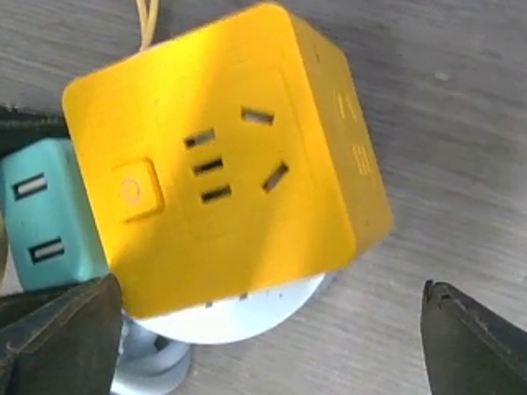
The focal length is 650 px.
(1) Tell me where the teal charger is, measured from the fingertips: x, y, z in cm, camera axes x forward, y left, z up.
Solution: (2.2, 5.8, 1.3)
